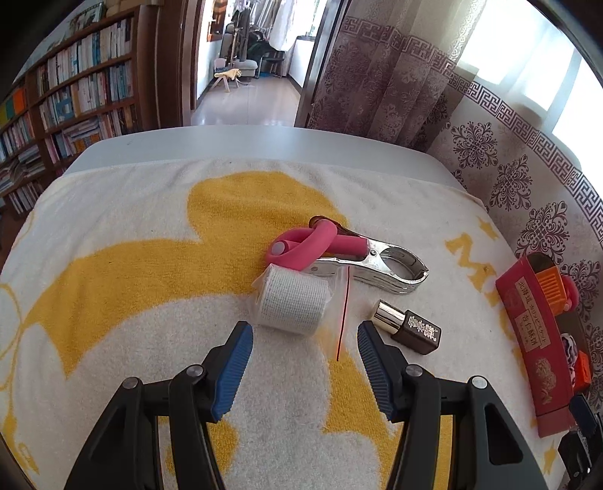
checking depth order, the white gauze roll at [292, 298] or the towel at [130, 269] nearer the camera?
white gauze roll

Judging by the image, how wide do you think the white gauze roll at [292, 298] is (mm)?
40

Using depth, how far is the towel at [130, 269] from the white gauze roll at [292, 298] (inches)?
5.4

